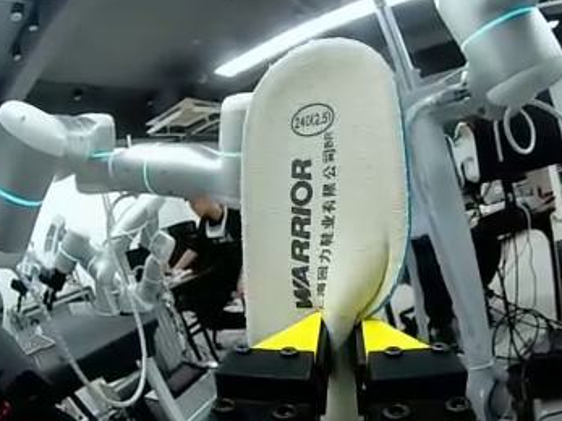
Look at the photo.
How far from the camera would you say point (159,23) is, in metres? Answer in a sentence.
The z-distance from the camera to point (159,23) is 3.23 m.
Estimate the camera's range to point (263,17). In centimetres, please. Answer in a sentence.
The z-distance from the camera to point (263,17) is 363 cm.
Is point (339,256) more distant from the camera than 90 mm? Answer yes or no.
yes
